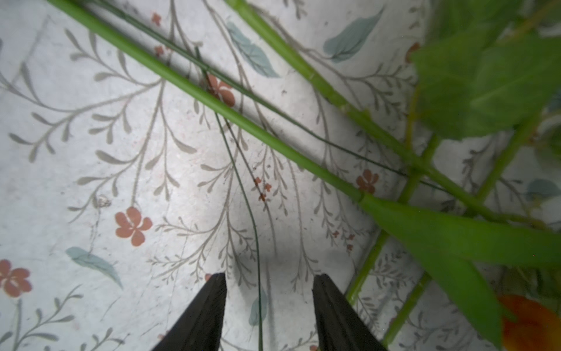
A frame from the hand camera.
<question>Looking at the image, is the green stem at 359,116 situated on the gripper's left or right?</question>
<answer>Right</answer>
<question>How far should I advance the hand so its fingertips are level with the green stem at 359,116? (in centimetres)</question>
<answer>3.0 centimetres</answer>
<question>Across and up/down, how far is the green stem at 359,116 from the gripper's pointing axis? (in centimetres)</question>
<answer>4.0 centimetres right; 6.9 centimetres up</answer>
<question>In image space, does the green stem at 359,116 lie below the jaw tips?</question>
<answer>No</answer>
